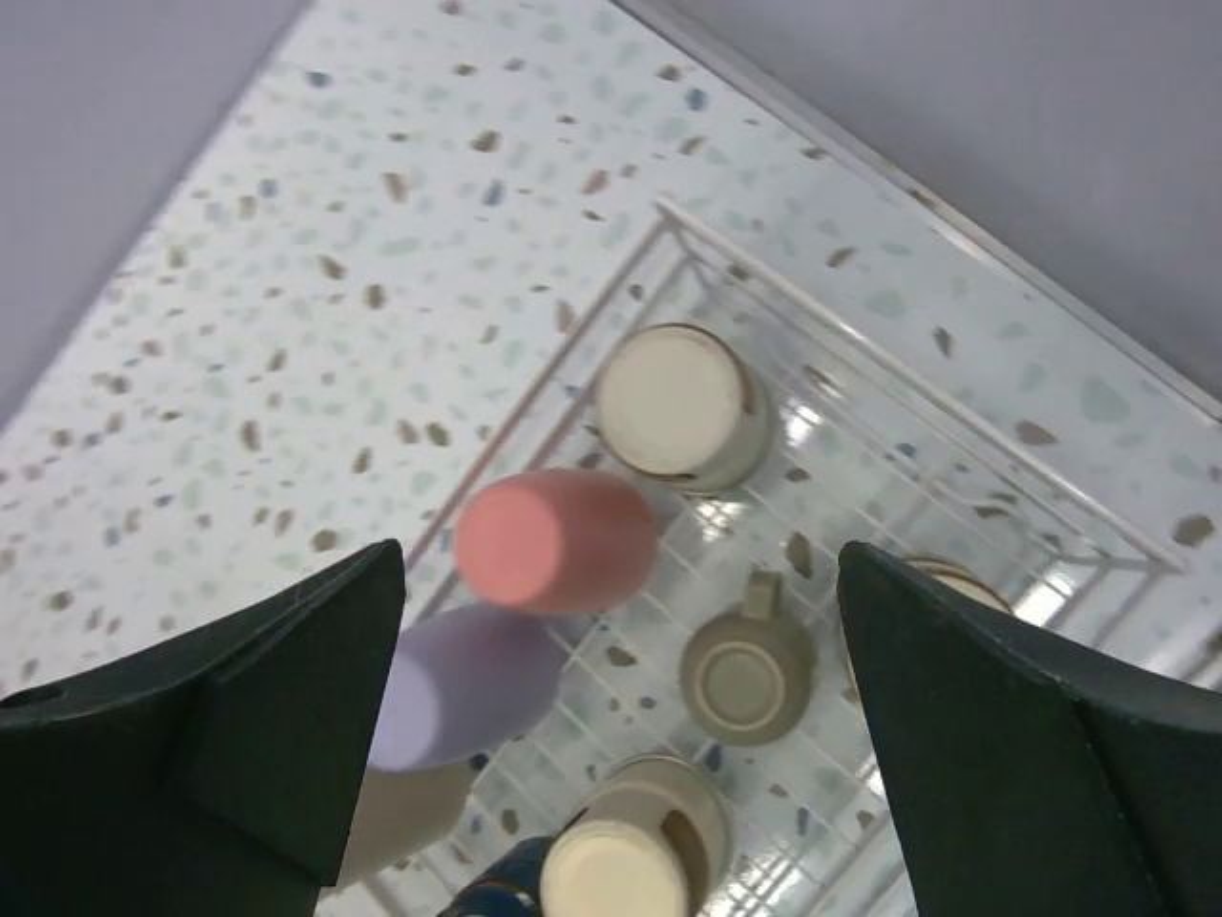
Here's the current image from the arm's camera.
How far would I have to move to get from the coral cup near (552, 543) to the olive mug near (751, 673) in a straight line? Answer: Around 10.8 centimetres, point to point.
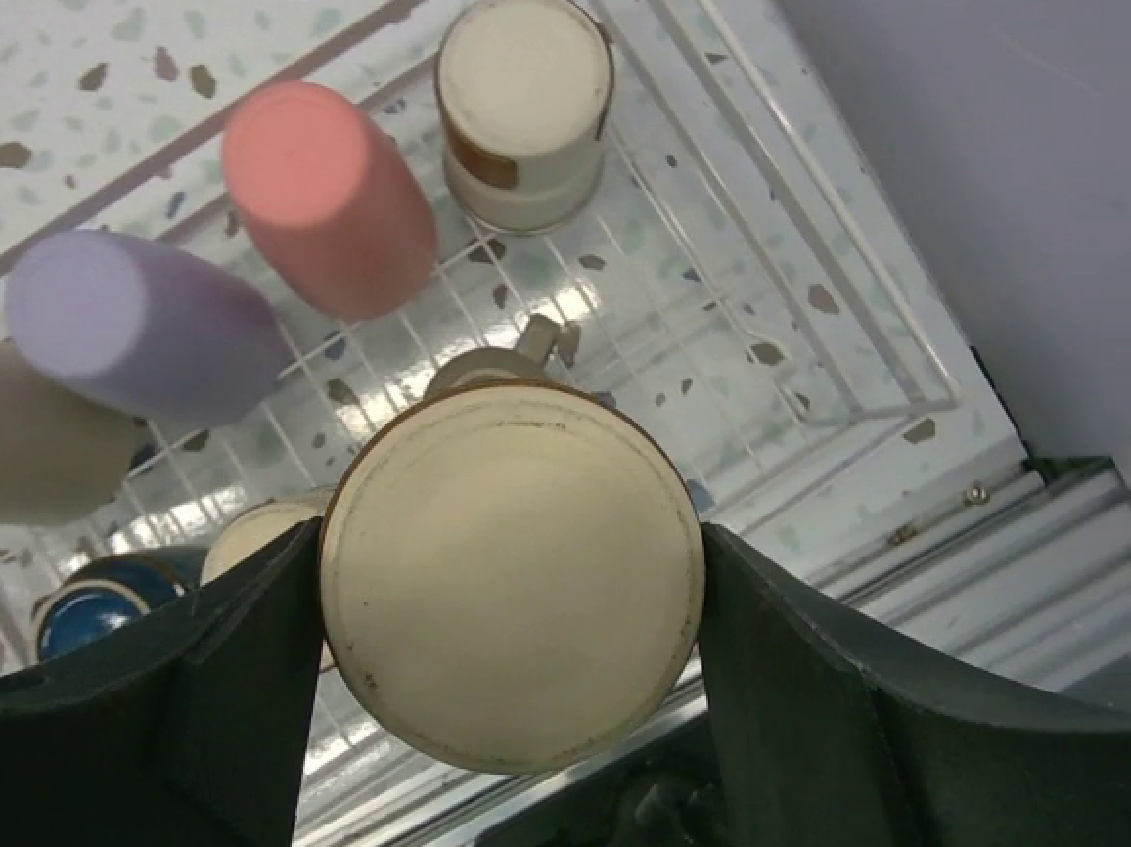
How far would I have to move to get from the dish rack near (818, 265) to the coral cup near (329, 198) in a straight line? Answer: Around 27.3 centimetres, point to point.
